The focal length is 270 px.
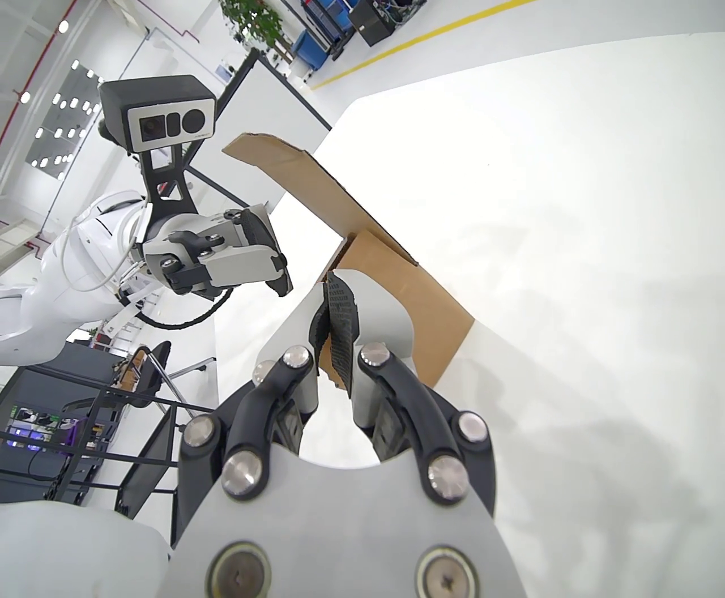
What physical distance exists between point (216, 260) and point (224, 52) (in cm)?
632.8

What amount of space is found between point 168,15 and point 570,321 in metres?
6.521

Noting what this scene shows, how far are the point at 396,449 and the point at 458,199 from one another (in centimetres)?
23.9

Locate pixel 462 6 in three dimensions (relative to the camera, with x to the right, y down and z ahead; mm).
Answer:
(962, -2401, 2028)

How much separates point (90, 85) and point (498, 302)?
676.2 centimetres

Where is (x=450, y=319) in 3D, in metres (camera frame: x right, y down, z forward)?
(0.068, 0.017, 0.181)

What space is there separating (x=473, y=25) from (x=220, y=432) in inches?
107.91

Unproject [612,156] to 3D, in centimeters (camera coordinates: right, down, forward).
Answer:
(17.6, -9.2, 16.3)

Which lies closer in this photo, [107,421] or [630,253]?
[630,253]

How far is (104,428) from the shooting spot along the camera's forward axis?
3047 millimetres

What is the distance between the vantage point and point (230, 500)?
0.054 meters

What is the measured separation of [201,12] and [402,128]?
6144 mm

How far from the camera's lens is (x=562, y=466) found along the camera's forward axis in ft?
0.410

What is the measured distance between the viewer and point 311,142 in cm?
85.4

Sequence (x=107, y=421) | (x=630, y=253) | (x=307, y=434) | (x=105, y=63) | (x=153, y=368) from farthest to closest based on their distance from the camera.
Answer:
(x=105, y=63) → (x=107, y=421) → (x=153, y=368) → (x=307, y=434) → (x=630, y=253)

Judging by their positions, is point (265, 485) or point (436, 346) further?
point (436, 346)

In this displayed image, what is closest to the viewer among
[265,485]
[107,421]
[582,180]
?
[265,485]

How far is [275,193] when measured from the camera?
34.24 inches

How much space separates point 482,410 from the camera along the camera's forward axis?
16.3cm

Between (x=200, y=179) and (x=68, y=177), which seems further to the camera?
(x=68, y=177)

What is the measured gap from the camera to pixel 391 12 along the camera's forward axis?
270.7 cm

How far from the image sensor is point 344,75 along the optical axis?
10.770 feet

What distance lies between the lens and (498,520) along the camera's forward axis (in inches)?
5.25
